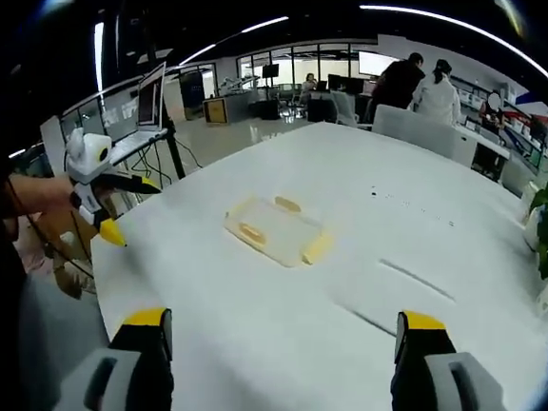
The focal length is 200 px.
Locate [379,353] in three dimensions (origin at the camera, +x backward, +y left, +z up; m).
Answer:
(-0.165, -0.124, -0.174)

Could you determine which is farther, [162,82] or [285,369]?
[162,82]

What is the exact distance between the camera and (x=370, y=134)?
2.879 ft

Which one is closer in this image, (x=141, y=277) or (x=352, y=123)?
(x=141, y=277)

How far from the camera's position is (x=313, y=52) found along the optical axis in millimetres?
4548

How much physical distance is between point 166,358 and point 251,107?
561.9cm

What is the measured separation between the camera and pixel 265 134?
3644 mm

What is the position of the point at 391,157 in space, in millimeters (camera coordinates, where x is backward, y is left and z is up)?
(-627, -424, 182)

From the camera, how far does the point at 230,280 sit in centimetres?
27.9

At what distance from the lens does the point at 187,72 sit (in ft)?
16.809

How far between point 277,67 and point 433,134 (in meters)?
4.329

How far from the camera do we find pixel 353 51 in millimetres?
3992

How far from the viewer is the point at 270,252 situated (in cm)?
31.6

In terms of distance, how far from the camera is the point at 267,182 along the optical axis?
1.677 ft

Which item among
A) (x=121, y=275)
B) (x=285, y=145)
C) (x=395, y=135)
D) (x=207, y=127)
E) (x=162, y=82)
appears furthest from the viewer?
(x=207, y=127)

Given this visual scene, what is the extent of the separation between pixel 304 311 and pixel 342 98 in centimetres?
214.5

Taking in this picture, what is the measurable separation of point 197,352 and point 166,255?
19.6 cm
